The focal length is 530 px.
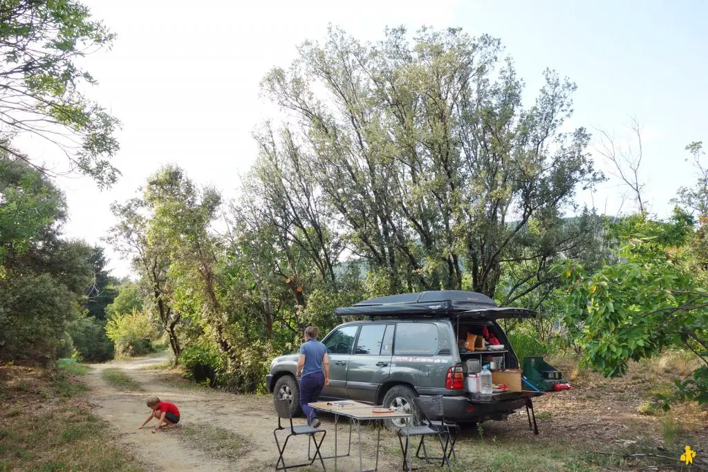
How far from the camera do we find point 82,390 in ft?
52.4

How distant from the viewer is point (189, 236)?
17.4 metres

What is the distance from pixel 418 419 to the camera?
7.56 m

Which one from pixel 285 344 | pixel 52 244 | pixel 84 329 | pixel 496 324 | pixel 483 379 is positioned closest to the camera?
pixel 483 379

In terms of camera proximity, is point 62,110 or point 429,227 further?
point 429,227

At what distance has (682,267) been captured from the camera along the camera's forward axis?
1047 cm

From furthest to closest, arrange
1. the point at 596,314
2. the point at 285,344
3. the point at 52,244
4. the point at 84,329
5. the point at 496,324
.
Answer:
the point at 84,329
the point at 52,244
the point at 285,344
the point at 496,324
the point at 596,314

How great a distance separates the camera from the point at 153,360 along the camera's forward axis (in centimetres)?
3603

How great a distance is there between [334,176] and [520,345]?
6.82 metres

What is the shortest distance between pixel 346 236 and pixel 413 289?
8.19 feet

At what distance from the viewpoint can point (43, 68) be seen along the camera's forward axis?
791 centimetres

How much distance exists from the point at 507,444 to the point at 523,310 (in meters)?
1.93

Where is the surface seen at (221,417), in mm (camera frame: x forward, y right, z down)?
(10438, -2602, 3560)

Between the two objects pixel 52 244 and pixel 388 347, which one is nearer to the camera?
pixel 388 347

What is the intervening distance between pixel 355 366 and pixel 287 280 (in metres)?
7.39

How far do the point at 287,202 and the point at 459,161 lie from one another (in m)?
5.53

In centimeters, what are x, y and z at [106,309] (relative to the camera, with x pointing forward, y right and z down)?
(4744, -2214, 655)

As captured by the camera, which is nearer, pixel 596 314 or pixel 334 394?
pixel 596 314

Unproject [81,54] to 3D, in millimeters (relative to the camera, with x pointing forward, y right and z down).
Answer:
(8141, -4171, -2777)

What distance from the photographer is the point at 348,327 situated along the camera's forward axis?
9398 mm

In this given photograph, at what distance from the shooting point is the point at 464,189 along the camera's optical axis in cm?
1347

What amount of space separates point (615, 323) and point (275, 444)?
4818 millimetres

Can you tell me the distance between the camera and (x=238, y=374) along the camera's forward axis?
17109 millimetres
